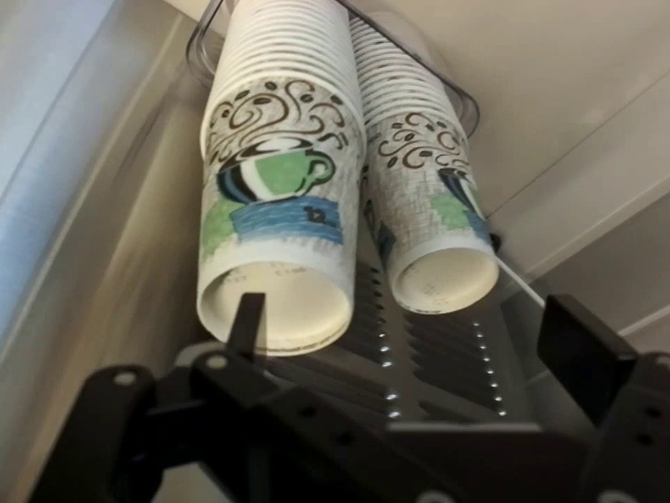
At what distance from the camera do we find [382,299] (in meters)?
0.360

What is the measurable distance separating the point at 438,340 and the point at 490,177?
26.9 centimetres

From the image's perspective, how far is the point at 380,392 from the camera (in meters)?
0.319

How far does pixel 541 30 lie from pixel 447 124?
0.667 feet

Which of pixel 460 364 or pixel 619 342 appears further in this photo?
pixel 460 364

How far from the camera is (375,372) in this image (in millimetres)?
324

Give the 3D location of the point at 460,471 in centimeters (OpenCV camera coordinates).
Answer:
(2.1, 3.7, 8.6)

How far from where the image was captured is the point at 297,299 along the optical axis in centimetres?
20.0

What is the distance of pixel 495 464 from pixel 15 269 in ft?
0.972

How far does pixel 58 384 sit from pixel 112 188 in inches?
5.19

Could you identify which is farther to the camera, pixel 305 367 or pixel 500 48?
pixel 500 48

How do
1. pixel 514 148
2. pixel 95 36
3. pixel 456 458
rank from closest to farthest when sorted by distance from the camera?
1. pixel 456 458
2. pixel 95 36
3. pixel 514 148

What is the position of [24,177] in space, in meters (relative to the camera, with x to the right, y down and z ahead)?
(-0.196, -0.046, 0.312)

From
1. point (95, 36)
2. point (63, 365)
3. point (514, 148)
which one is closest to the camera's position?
point (63, 365)

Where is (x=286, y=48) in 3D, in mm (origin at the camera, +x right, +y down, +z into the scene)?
(-25, -105, 263)

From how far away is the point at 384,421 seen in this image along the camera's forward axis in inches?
12.13

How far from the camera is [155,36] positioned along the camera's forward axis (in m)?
0.409

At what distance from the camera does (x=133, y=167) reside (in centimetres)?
35.1

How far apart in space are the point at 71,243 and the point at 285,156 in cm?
18.0

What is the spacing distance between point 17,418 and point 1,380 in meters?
0.023

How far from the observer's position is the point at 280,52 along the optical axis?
26.0 centimetres

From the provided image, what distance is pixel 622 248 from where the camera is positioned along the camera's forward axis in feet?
1.574
